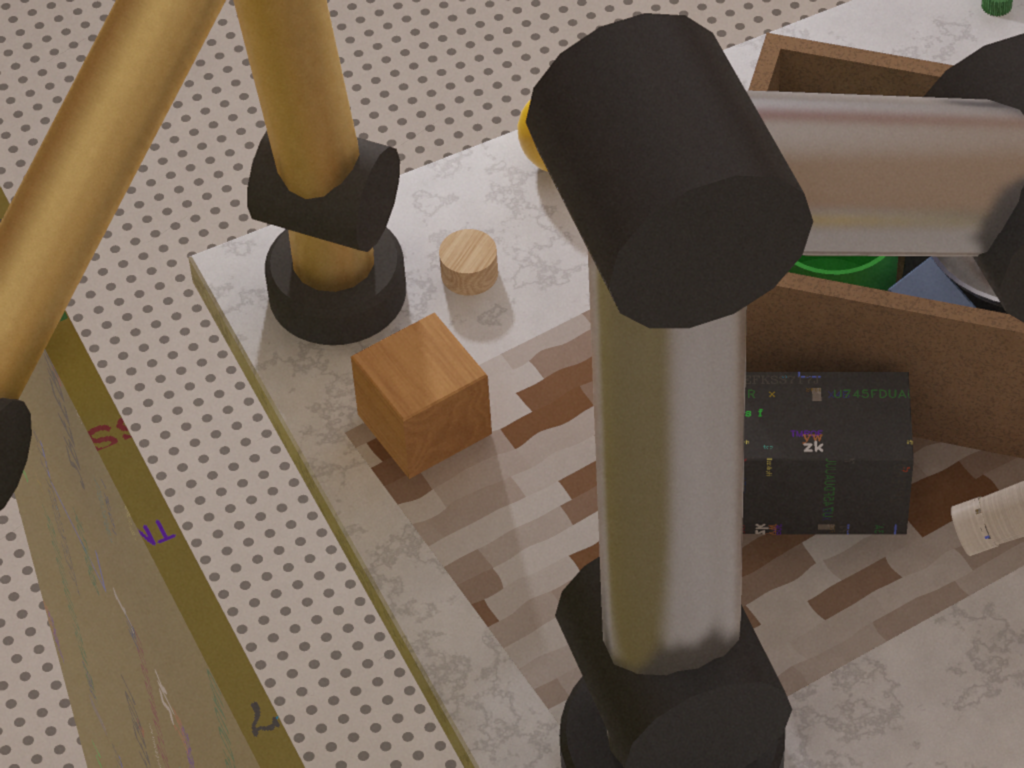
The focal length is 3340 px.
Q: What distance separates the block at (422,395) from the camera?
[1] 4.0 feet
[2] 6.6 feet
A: [2]
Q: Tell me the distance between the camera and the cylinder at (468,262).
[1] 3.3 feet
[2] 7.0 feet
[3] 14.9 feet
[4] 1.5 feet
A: [2]
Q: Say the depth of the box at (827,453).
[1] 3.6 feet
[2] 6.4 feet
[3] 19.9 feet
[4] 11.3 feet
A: [2]
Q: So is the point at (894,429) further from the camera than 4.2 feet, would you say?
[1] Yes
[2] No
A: [1]
